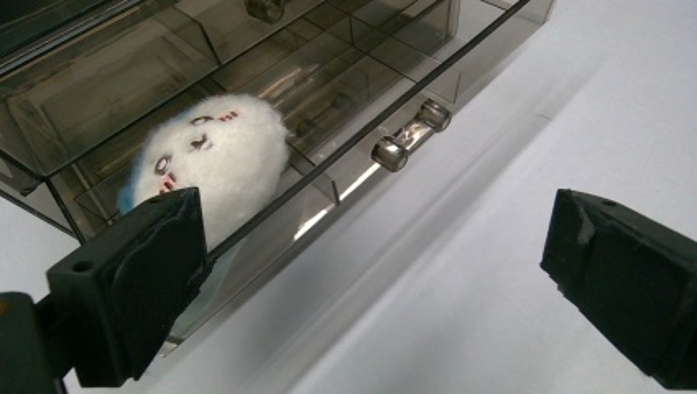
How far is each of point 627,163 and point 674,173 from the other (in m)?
0.02

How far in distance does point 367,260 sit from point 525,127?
0.372ft

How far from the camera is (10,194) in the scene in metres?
0.11

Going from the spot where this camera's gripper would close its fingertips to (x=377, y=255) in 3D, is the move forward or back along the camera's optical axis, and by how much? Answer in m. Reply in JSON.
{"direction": "forward", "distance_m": 0.051}

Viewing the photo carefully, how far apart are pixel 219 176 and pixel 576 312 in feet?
0.47

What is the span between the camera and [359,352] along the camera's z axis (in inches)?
5.58

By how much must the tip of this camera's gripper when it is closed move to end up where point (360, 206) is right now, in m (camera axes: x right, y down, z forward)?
(-0.004, 0.002, 0.067)

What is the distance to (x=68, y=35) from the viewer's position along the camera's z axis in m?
0.10

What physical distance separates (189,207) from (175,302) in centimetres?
2.1

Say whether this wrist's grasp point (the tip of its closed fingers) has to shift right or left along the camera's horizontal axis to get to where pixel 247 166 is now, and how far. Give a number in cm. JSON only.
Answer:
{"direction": "left", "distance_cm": 4.3}

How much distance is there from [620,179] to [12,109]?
9.24 inches

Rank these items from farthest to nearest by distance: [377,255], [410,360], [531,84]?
[531,84], [377,255], [410,360]

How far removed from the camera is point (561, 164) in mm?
177

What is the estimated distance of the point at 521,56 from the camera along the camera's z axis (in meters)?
0.22

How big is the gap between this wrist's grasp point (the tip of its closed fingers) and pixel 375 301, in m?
0.06

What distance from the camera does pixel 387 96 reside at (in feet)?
0.71

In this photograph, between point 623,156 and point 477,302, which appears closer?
point 477,302

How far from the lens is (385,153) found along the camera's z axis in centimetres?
12.6

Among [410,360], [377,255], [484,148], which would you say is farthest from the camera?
[484,148]

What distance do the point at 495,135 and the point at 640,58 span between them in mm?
108

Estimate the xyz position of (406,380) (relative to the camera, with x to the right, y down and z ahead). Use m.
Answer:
(0.022, 0.069, 0.134)

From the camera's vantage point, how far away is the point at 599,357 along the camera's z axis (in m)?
0.13

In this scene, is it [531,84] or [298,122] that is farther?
[531,84]

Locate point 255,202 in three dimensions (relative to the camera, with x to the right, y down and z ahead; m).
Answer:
(-0.031, 0.002, 0.117)

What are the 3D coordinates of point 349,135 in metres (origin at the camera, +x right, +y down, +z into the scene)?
(0.000, -0.035, 0.203)

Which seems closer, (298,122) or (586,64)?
(298,122)

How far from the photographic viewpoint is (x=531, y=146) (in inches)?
7.26
